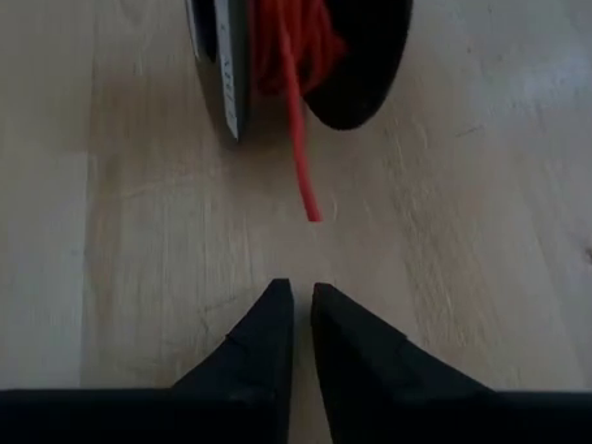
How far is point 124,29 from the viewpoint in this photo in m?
0.131

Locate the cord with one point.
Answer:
(296, 98)

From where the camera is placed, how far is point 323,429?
0.332 ft

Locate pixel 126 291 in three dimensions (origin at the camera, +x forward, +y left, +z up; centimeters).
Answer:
(10.4, 4.3, -1.7)

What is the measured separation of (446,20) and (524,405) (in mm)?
152

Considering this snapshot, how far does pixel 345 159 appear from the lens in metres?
0.128

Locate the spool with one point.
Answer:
[363, 57]

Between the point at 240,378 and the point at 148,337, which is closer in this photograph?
the point at 240,378

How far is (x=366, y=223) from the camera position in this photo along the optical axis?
0.401 ft

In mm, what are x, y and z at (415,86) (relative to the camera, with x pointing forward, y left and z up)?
(143, -39, 44)

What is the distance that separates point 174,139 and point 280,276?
0.163 ft

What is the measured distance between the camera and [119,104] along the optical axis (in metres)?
0.121

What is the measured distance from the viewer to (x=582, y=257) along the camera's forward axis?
131 mm

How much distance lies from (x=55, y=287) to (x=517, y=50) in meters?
0.167

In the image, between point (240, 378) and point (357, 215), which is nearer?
point (240, 378)

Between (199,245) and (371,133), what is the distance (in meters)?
0.063

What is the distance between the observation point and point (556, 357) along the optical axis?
0.389 ft

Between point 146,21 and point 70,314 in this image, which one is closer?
point 70,314

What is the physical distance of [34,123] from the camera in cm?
11.5
